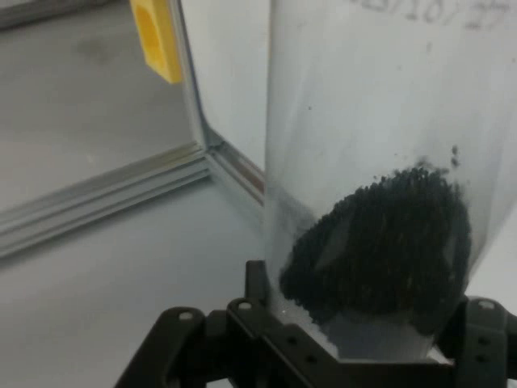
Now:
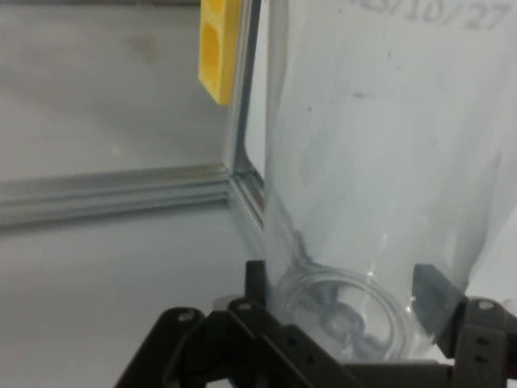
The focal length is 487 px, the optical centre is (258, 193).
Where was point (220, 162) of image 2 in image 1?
[192, 142]
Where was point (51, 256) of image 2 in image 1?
[50, 276]
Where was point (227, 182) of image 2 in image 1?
[204, 159]
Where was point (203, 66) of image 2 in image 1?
[147, 50]
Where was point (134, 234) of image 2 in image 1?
[126, 234]
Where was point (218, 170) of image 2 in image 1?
[192, 150]
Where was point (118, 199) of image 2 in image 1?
[101, 204]
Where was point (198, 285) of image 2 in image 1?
[199, 265]
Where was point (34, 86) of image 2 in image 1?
out of view
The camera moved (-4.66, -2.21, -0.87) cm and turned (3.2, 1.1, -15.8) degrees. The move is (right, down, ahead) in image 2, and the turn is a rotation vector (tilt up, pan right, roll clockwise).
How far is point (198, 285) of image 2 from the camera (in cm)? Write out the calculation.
Same point in image 1: (199, 265)
Lens distortion: small
Without the rotation = (199, 265) rotated by (-3.2, -1.1, 15.8) degrees = (168, 273)
Disparity in x = 168 - 198 = -30 px
Pixels from centre = 168 - 258 = -90 px
Depth = (focal length * move right - pixels from centre * move ahead) / disparity = (487 * (-4.66) - (-90) * (-0.87)) / (-30) = (-2269.42 - 78.3) / (-30) = -2347.72 / (-30) = 78.3 cm
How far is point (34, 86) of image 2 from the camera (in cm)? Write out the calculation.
Same point in image 1: out of view, so can't triangulate
Estimated depth: about 133.0 cm
